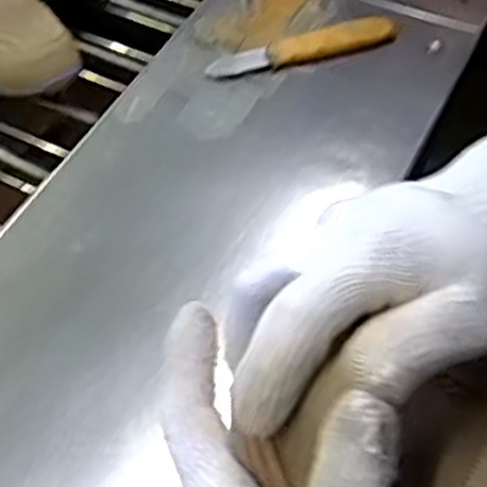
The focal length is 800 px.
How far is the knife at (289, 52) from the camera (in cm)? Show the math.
Opposite edges: (204, 73), (396, 25)
True size across the line of sight ≈ 16.7 cm
Size in the image = √((396 − 204)² + (73 − 25)²) = 198 px
Depth = focal length × true size / size in the image = 800 × 16.7 / 198 = 67.5 cm
